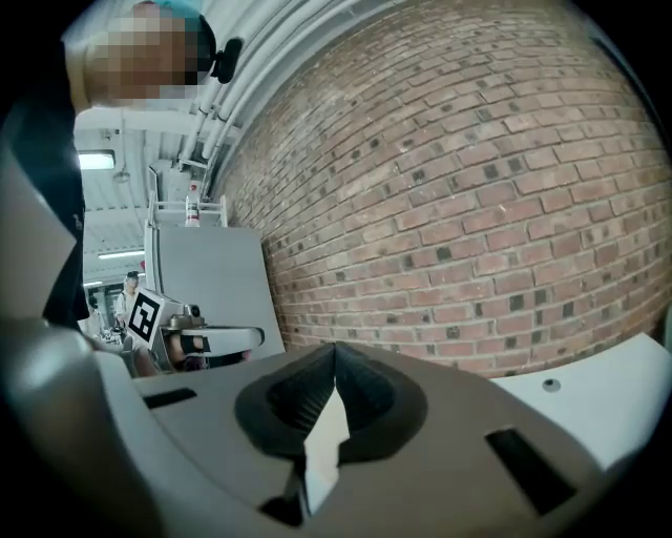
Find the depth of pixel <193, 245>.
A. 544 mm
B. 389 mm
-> A
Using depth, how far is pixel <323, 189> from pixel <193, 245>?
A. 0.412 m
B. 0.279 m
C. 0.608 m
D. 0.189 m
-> C
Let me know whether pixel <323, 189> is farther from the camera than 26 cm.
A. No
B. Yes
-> B
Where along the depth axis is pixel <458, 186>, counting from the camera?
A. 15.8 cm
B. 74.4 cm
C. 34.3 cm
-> C
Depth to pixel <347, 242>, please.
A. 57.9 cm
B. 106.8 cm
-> A
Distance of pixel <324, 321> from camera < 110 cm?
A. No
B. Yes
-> B
